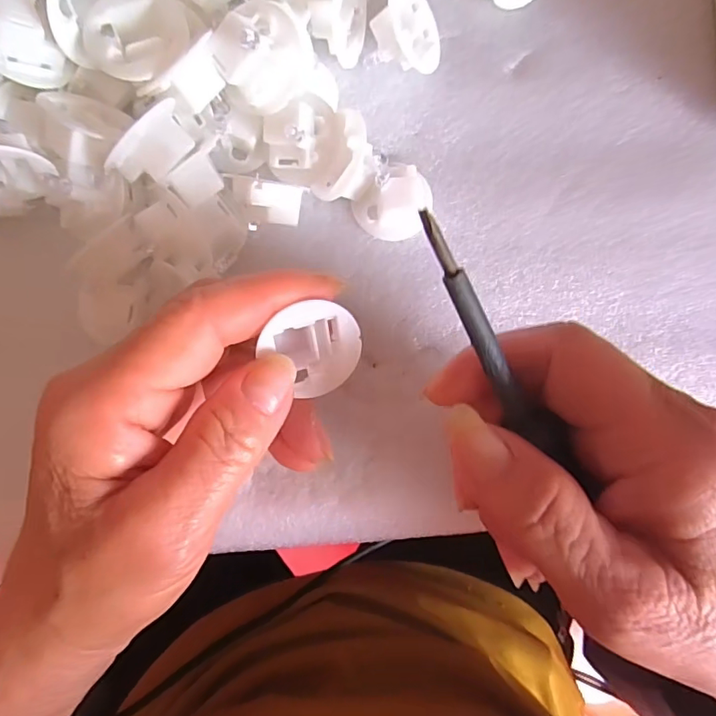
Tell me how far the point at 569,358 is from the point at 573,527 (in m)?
0.043

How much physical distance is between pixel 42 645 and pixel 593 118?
0.913 ft

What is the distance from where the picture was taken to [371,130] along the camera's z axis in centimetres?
22.5

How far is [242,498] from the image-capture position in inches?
8.10

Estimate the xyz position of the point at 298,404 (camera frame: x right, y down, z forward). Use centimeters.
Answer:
(-2.1, 1.7, 17.5)

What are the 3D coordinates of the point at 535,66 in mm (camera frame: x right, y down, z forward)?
(74, -122, 234)

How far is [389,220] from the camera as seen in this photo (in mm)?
215

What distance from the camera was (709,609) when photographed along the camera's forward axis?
12.2 centimetres

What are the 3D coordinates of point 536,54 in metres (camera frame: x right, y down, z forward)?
(0.075, -0.127, 0.235)

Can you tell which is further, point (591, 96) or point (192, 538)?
point (591, 96)

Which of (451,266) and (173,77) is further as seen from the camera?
(173,77)

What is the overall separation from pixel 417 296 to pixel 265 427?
0.099m

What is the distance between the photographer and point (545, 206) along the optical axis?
0.228 metres

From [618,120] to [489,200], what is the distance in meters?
0.066

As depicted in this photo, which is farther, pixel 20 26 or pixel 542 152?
pixel 542 152

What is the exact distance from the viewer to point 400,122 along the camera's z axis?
22.7 centimetres

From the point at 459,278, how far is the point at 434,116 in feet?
0.417

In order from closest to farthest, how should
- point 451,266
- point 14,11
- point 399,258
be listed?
point 451,266
point 14,11
point 399,258

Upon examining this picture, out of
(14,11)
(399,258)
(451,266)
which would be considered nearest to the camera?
(451,266)

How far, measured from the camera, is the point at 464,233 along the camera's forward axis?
0.732ft

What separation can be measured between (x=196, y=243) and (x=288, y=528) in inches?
4.63

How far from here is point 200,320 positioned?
13.7 centimetres

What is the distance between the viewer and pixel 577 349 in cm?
13.6
